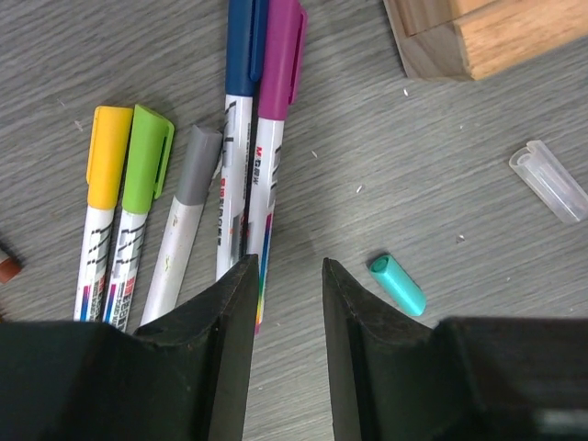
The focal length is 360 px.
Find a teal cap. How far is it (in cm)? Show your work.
Pixel: (387, 271)
Edges: (377, 260), (422, 312)
Span in pixels = sqrt((422 - 377)^2 + (312 - 260)^2) = 69 px
Actual span ≈ 3.2 cm
Depth = focal length * actual span / span in pixels = 360 * 3.2 / 69 = 16.7 cm
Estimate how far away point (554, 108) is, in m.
0.145
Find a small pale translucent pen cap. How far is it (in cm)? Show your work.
Pixel: (534, 163)
Edges: (539, 196), (566, 170)
Span in pixels = sqrt((566 - 539)^2 + (196 - 170)^2) = 37 px
Actual span ≈ 1.5 cm
Depth = focal length * actual span / span in pixels = 360 * 1.5 / 37 = 14.6 cm
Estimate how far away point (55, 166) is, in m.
0.147
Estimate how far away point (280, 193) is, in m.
0.154
